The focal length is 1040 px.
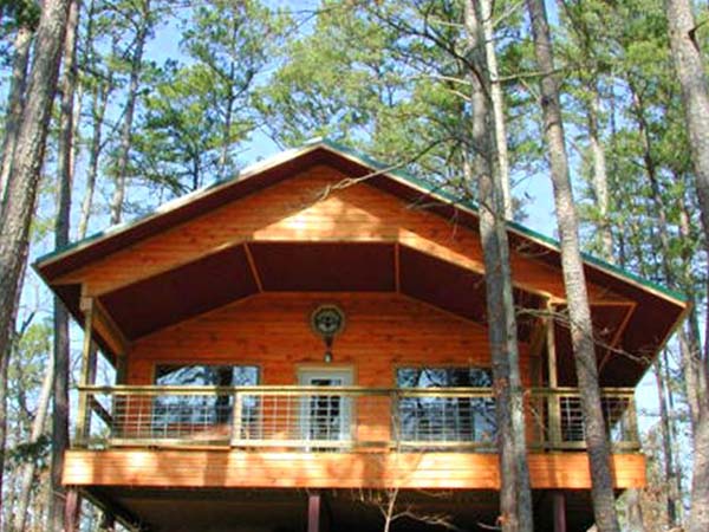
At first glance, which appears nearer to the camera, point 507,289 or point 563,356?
point 507,289

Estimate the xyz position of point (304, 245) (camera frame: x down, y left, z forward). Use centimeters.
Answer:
(-27, 67, 1379)

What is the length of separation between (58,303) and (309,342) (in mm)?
4106

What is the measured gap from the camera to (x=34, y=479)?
77.5ft

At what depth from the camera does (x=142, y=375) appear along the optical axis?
1459cm

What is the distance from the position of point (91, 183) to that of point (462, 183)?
13431 millimetres

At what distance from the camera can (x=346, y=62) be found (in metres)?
24.2

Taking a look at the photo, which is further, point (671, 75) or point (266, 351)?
point (671, 75)

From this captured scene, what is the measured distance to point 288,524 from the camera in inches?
568

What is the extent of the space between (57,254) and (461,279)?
207 inches

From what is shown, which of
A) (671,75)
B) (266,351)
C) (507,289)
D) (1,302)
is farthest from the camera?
(671,75)

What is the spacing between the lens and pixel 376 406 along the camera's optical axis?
14242 millimetres

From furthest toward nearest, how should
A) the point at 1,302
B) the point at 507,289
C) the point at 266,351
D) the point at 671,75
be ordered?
the point at 671,75 > the point at 266,351 > the point at 507,289 > the point at 1,302

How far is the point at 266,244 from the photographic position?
13750mm

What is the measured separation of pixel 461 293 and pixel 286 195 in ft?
9.13

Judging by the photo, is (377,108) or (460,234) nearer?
(460,234)

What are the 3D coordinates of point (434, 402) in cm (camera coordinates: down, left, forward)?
(183, -107, 1394)

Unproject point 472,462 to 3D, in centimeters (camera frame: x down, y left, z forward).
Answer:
(233, -139, 1233)

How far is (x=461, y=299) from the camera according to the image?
47.5 ft

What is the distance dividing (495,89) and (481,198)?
8853 millimetres

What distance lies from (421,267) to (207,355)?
3.29m

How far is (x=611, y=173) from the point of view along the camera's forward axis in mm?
24344

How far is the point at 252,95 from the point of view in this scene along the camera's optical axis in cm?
2439
